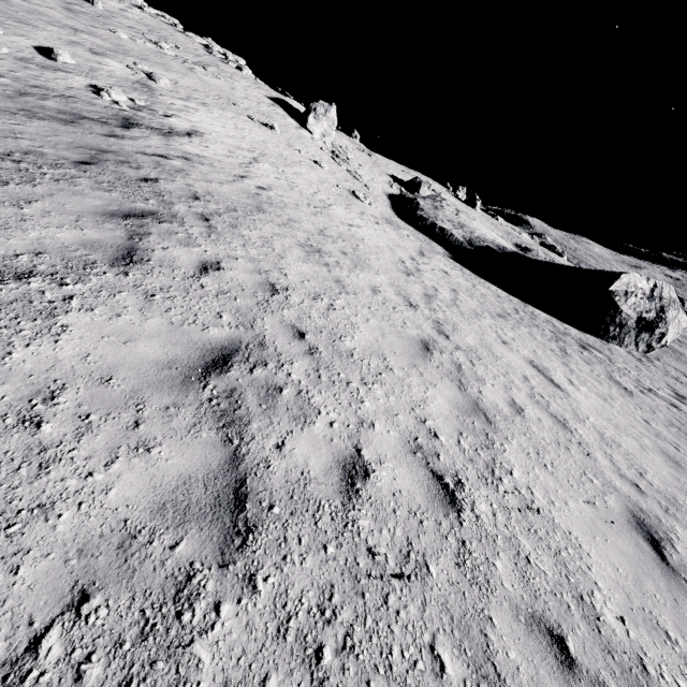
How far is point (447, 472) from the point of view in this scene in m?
3.86

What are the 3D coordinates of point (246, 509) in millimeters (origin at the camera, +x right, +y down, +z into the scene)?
(-753, 1285, 2662)

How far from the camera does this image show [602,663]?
2.69 meters

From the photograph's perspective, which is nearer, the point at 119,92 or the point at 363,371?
the point at 363,371

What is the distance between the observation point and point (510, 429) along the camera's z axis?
536cm

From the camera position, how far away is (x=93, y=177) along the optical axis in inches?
271

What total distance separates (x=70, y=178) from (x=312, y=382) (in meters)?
6.29

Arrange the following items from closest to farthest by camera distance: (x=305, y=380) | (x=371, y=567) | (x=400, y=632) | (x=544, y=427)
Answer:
(x=400, y=632) → (x=371, y=567) → (x=305, y=380) → (x=544, y=427)

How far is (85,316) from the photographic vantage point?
3684 millimetres

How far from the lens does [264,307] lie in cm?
528

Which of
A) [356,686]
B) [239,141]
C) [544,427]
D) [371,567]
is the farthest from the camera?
[239,141]

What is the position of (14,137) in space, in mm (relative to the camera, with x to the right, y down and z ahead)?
(-6776, -4233, 7074)

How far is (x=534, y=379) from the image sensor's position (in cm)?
791

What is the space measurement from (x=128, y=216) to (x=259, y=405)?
476 centimetres

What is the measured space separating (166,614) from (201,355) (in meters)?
2.44

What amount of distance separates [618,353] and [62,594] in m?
28.0

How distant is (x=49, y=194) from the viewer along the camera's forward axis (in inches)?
219

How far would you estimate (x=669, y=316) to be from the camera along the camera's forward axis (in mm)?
25453

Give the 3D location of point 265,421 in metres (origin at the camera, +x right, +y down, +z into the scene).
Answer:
(-0.78, 0.78, 3.45)

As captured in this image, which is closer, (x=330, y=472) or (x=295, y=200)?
(x=330, y=472)

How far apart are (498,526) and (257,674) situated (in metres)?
2.60

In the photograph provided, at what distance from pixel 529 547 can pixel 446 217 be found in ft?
102

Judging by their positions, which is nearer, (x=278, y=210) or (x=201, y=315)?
(x=201, y=315)
